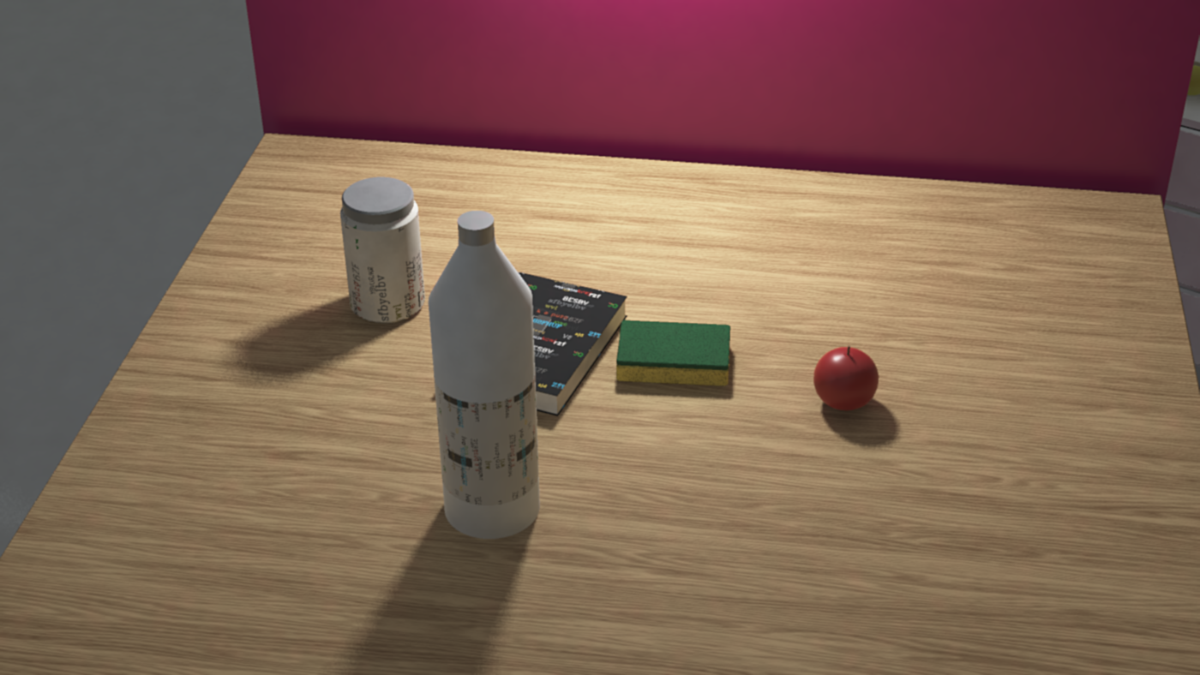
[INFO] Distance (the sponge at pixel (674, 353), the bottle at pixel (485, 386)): 1.1 ft
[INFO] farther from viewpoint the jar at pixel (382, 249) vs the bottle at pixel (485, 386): The jar
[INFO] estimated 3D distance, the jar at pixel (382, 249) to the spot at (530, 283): 0.6 ft
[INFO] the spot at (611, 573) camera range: 5.1 ft
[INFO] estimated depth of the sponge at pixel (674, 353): 5.8 ft
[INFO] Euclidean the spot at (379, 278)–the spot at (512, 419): 1.2 ft
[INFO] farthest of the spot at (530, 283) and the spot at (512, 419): The spot at (530, 283)
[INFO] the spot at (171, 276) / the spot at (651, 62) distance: 5.1 ft
